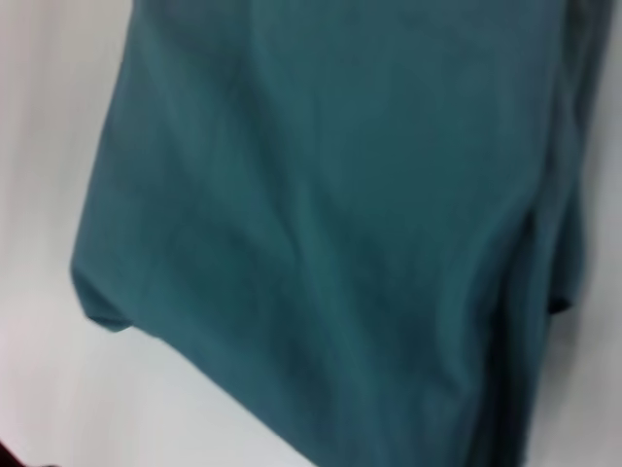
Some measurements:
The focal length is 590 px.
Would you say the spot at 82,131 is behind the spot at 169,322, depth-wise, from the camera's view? Yep
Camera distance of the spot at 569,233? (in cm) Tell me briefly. Maybe 21.2 centimeters.
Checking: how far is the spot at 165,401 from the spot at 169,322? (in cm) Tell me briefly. 9.3 centimeters
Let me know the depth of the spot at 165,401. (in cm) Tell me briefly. Looks like 35.0 centimeters.
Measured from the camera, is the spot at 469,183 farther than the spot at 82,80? Nope
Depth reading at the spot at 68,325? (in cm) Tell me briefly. Approximately 43.3 centimeters.
